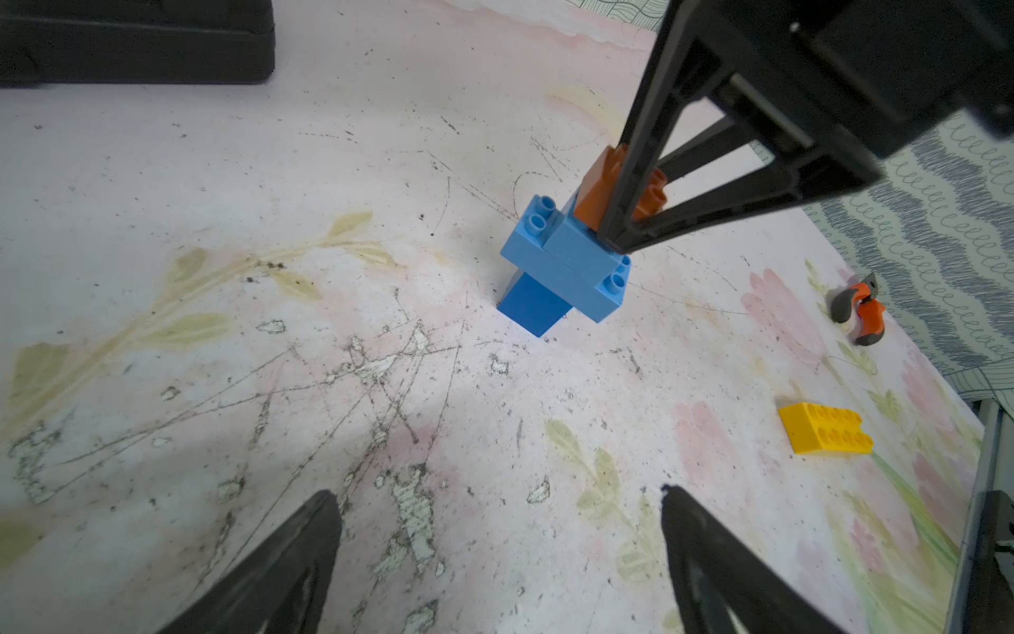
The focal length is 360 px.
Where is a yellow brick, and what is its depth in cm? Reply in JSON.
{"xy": [822, 428], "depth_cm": 25.9}
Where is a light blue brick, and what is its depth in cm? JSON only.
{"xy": [597, 300], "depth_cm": 17.6}
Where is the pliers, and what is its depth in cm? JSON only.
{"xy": [857, 298], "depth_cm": 41.4}
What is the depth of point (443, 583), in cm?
14.3
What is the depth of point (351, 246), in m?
0.196
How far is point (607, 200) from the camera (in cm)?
14.7
